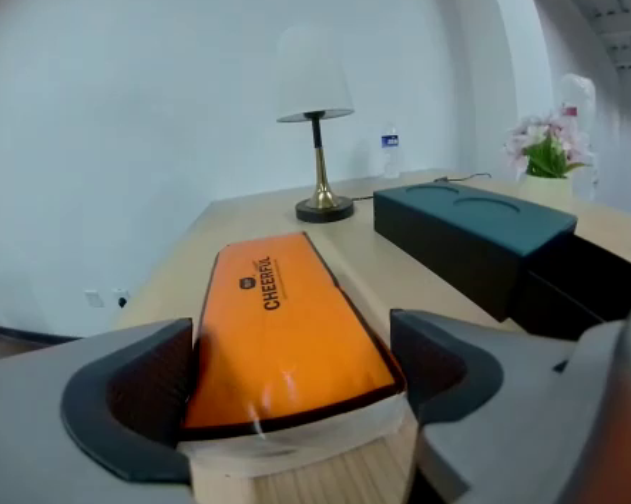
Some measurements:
(1) What is the depth value of the box at pixel 473,227 (millimetres)? Leave out the unit.
Solution: 179
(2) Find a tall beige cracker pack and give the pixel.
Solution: Can't see any tall beige cracker pack.
